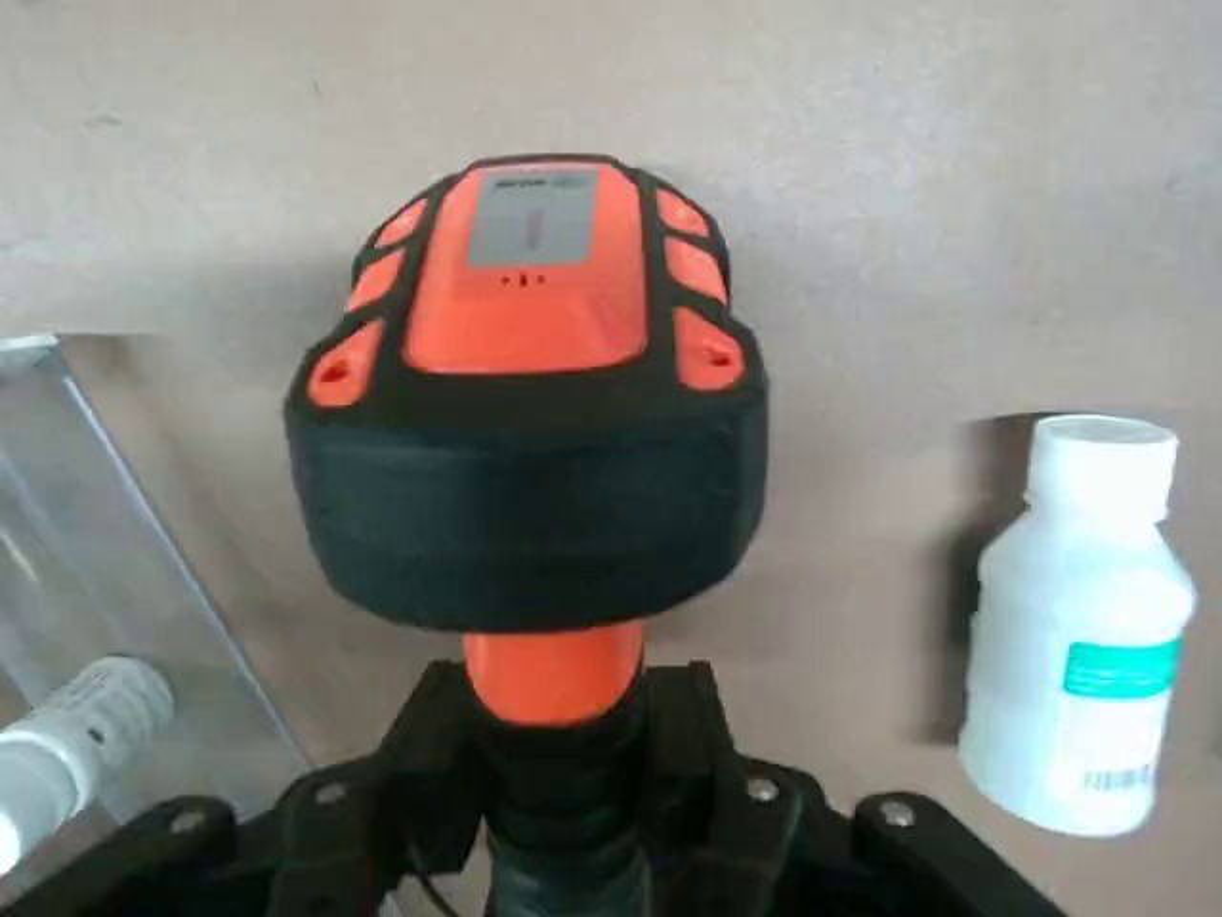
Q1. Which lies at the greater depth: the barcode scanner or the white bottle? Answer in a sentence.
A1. Between the barcode scanner and the white bottle, the object deeper in the scene is the white bottle.

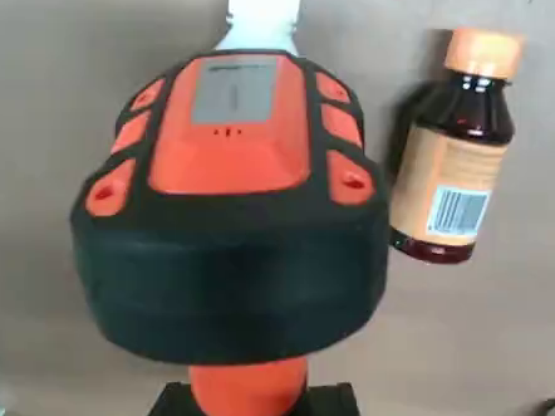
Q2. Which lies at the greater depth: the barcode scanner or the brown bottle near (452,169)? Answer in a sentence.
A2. Between the barcode scanner and the brown bottle near (452,169), the object deeper in the scene is the brown bottle.

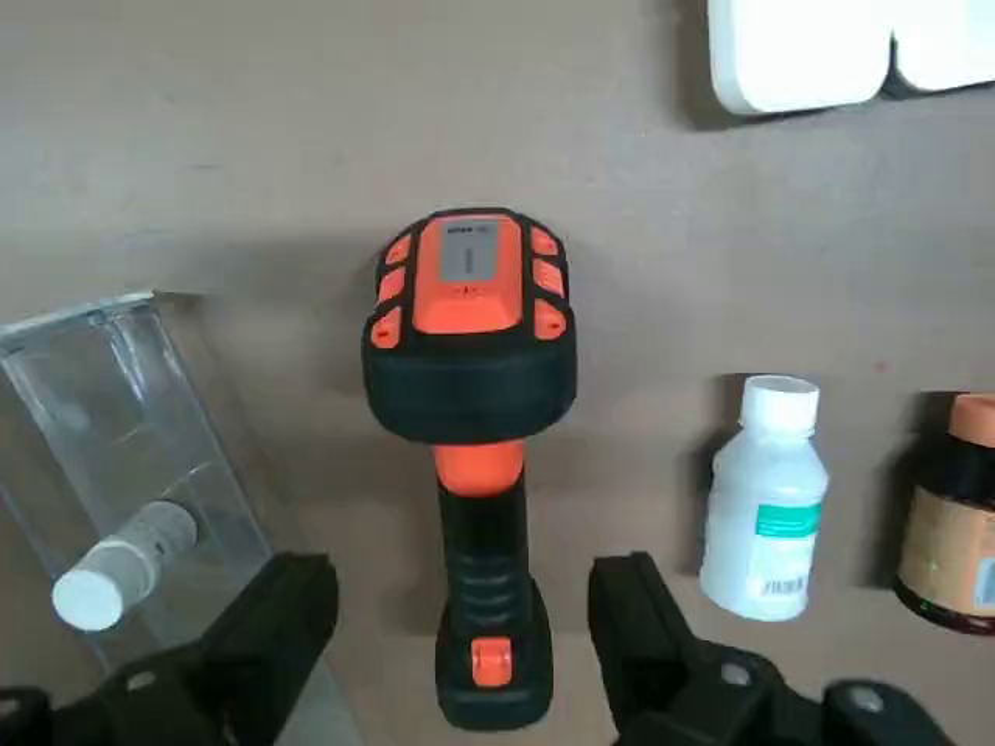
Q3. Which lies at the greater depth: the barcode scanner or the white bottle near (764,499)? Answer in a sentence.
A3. Between the barcode scanner and the white bottle near (764,499), the object deeper in the scene is the white bottle.

